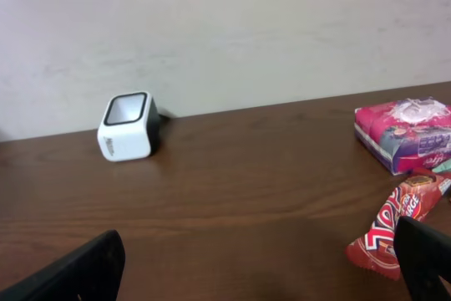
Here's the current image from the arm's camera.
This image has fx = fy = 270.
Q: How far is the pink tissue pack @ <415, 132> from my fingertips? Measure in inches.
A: 12.9 inches
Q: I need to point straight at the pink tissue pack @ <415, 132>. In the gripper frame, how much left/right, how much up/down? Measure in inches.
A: 8.1 inches right / 2.0 inches down
